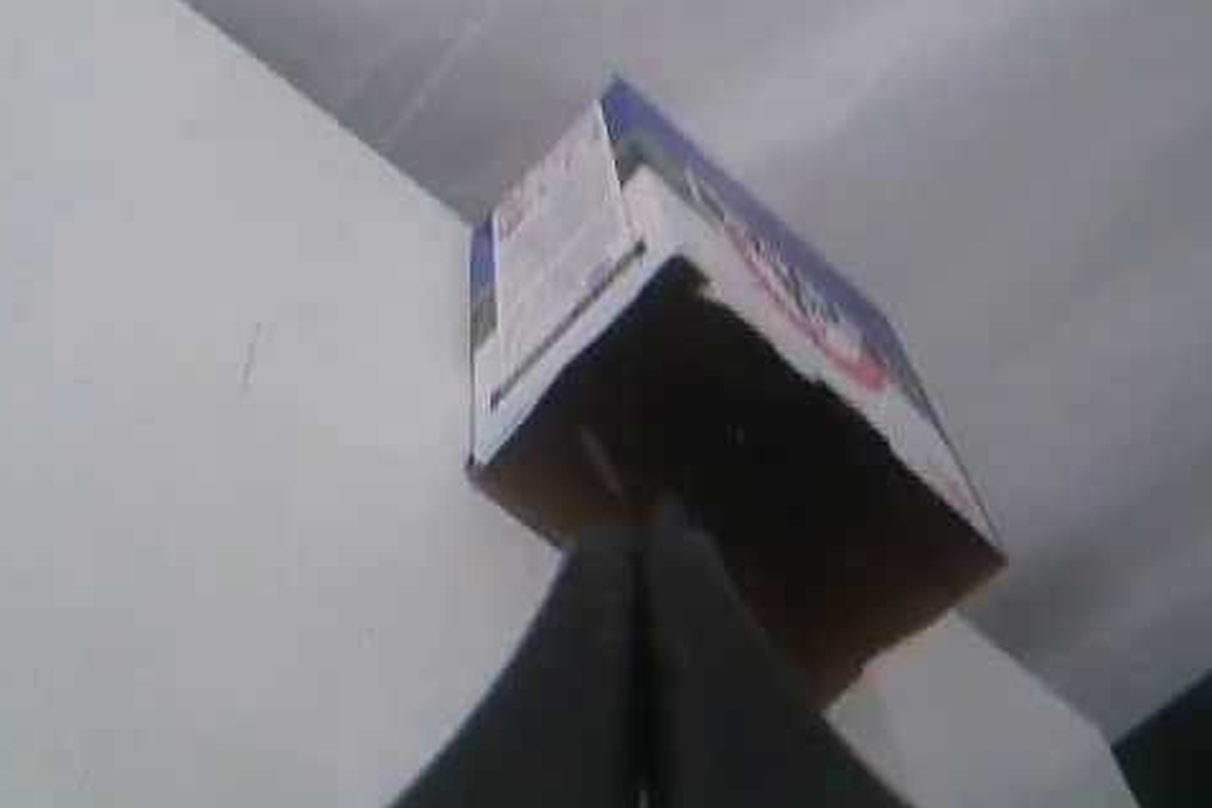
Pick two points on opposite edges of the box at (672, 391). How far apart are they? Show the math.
True span ≈ 33.5 cm
Opposite edges: (484, 222), (930, 622)
Apparent span = √((930 - 484)² + (622 - 222)²) = 599 px
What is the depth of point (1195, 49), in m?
0.797
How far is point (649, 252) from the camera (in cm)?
51.9
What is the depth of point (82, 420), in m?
0.408
